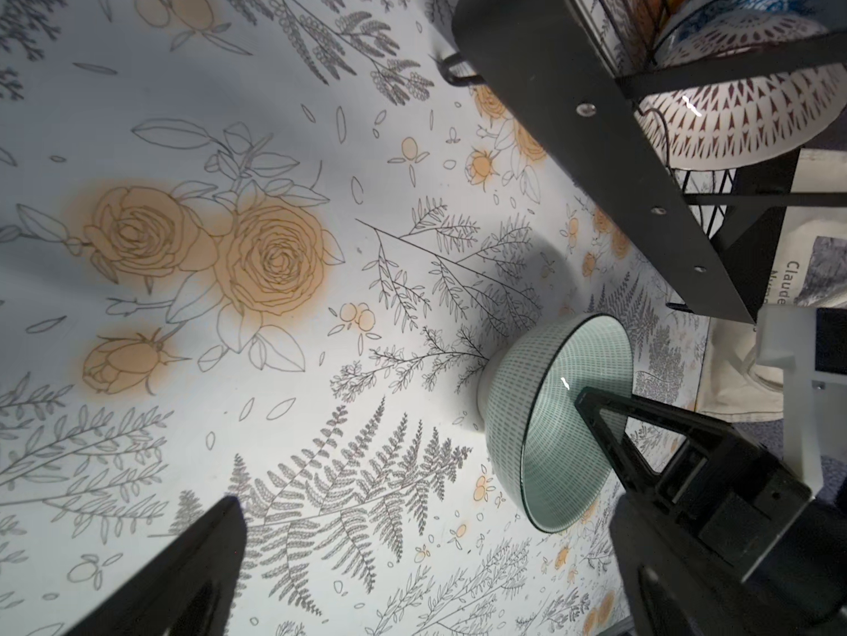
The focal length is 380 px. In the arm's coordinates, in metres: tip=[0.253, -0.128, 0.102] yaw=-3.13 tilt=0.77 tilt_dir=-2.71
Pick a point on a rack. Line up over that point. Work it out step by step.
Rack: at (555, 28)
Where the gripper would land: (292, 397)
Offset right in the picture ≈ 0.074 m
Offset up in the picture ≈ 0.128 m
Picture right, in the arm's axes = (cos(yaw), sin(yaw)) = (cos(-3.13), sin(-3.13)) = (-1.000, -0.012)
Picture up, in the arm's axes = (-sin(yaw), cos(yaw)) = (0.012, -1.000)
Move = offset right × picture right + offset up × picture up = 0.074 × (-1.000, -0.012) + 0.128 × (0.012, -1.000) = (-0.072, -0.129) m
Target = tip + move = (0.253, -0.128) + (-0.072, -0.129) = (0.181, -0.257) m
Distance to move = √((-0.072)² + (-0.129)²) = 0.148 m
Lined up already (within 0.02 m)? 0.148 ≥ 0.02, so no
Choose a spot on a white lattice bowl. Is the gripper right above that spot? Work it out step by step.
White lattice bowl: at (552, 468)
Where the gripper would land: (292, 397)
Offset right in the picture ≈ 0.149 m
Offset up in the picture ≈ -0.078 m
Picture right, in the arm's axes = (cos(yaw), sin(yaw)) = (cos(-3.13), sin(-3.13)) = (-1.000, -0.012)
Picture up, in the arm's axes = (-sin(yaw), cos(yaw)) = (0.012, -1.000)
Move = offset right × picture right + offset up × picture up = 0.149 × (-1.000, -0.012) + (-0.078) × (0.012, -1.000) = (-0.150, 0.076) m
Target = tip + move = (0.253, -0.128) + (-0.150, 0.076) = (0.103, -0.052) m
Distance to move = √((-0.150)² + 0.076²) = 0.168 m
Lined up (within 0.02 m)? 0.168 ≥ 0.02, so no
